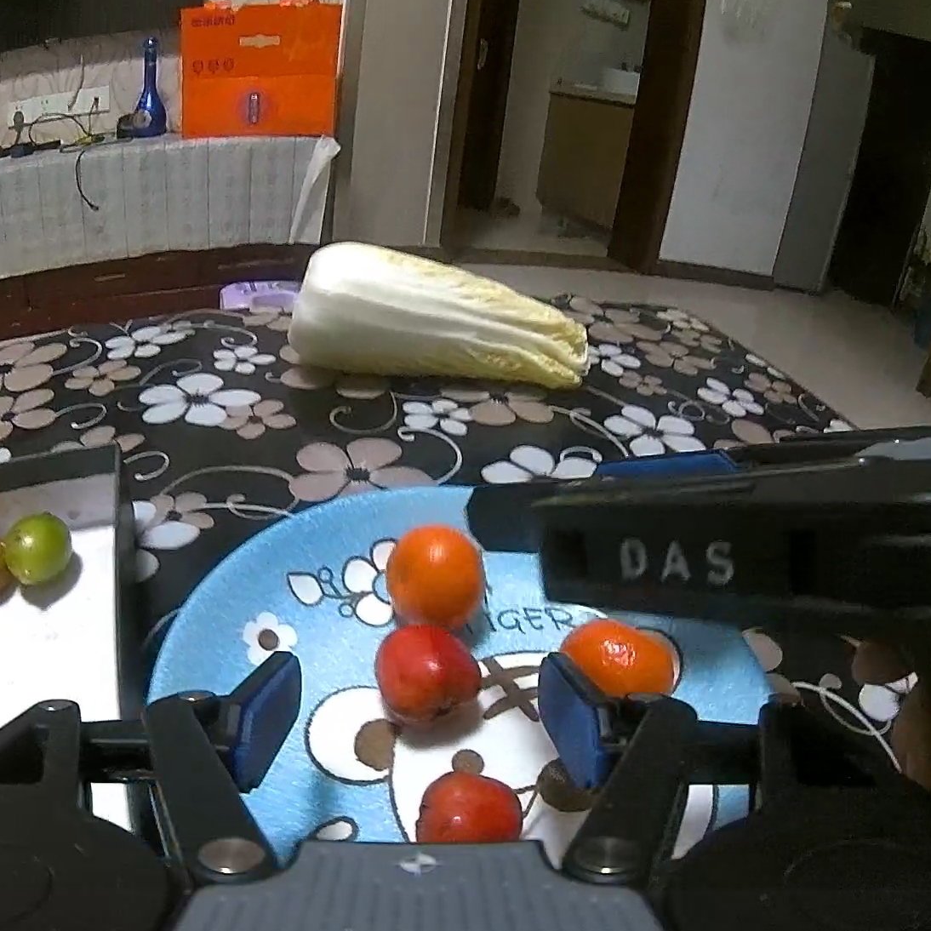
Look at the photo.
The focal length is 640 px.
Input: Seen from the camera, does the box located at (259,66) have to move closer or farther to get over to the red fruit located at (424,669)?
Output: closer
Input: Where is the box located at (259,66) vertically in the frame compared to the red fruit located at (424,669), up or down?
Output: up
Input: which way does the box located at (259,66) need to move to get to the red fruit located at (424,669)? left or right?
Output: right
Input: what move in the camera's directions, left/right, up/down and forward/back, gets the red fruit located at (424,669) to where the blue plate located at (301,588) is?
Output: 4.7 cm to the left / 2.0 cm up / 4.7 cm forward
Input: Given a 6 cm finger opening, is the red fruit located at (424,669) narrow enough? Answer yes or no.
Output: yes
